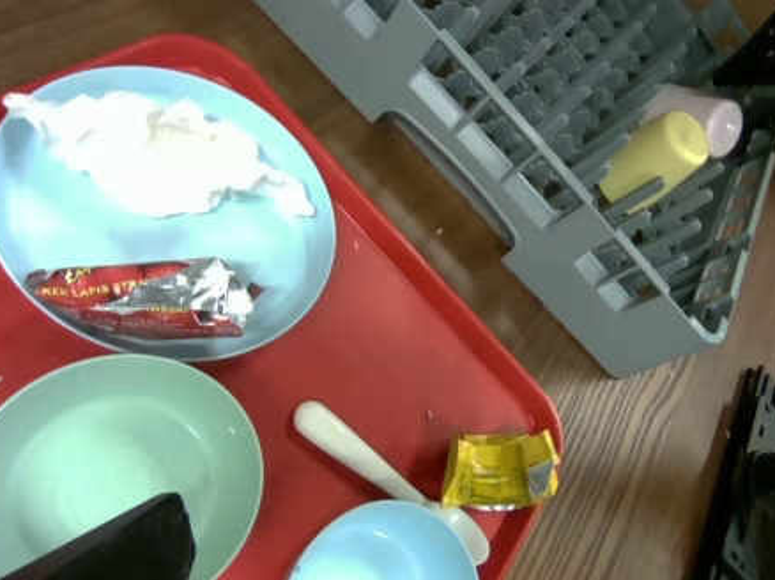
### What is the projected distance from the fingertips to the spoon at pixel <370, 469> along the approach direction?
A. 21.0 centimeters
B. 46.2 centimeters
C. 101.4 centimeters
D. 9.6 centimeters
A

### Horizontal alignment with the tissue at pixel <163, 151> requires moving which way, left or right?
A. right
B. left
B

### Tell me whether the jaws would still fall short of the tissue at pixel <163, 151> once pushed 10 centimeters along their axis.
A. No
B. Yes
B

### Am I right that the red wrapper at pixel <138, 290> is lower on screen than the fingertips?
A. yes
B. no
B

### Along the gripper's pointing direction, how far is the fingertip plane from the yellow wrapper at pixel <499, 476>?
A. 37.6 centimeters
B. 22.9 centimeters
B

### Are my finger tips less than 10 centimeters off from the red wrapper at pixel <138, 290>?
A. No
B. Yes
A

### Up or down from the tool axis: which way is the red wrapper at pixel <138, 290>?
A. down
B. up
A

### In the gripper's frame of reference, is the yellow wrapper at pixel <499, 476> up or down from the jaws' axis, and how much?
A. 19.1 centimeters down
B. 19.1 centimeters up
A

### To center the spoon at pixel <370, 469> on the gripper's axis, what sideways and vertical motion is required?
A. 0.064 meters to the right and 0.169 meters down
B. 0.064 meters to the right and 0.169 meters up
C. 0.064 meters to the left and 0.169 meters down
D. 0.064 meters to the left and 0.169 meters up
C

